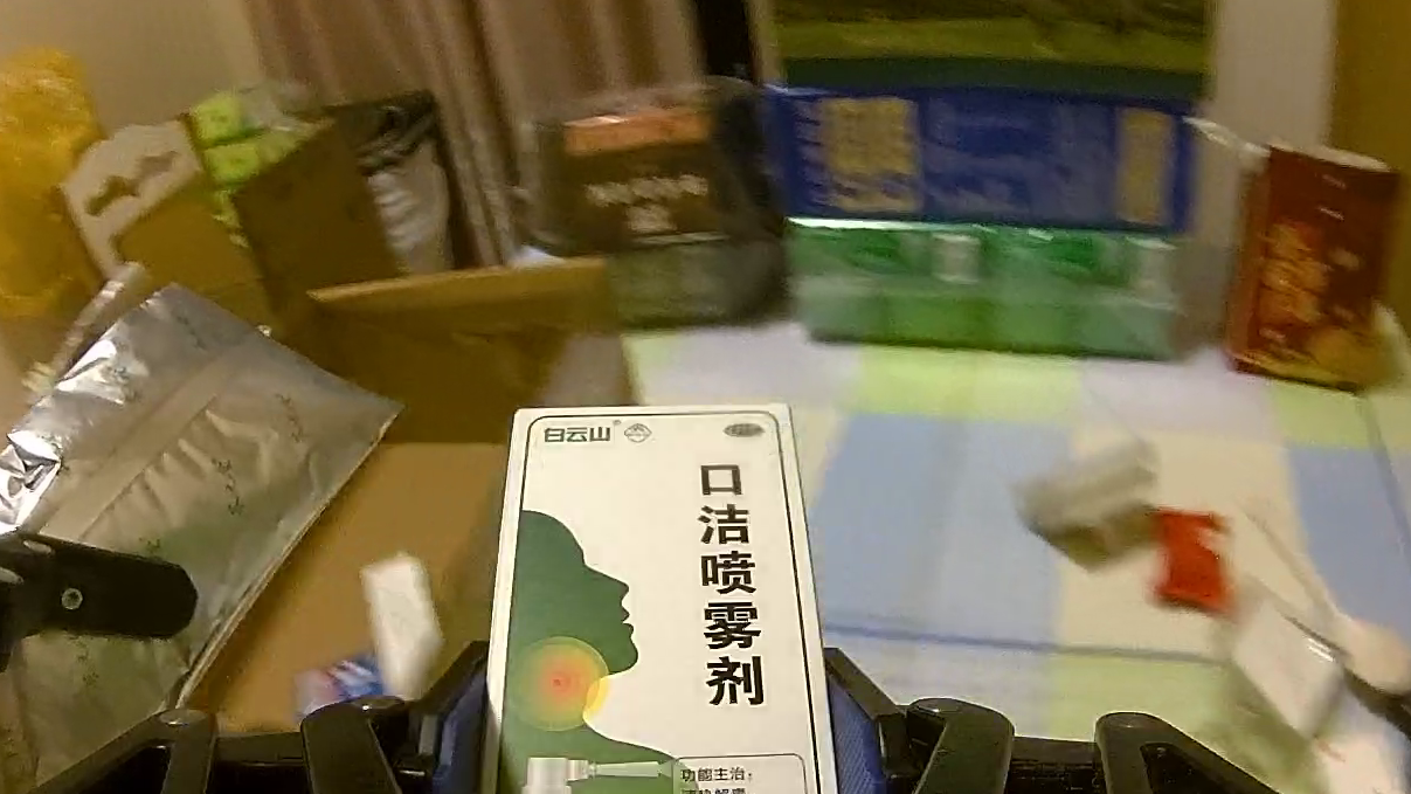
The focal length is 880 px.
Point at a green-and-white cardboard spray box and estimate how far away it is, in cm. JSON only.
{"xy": [659, 726], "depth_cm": 12.2}
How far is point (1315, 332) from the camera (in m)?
0.451
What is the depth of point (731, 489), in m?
0.149
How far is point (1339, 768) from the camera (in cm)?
26.3
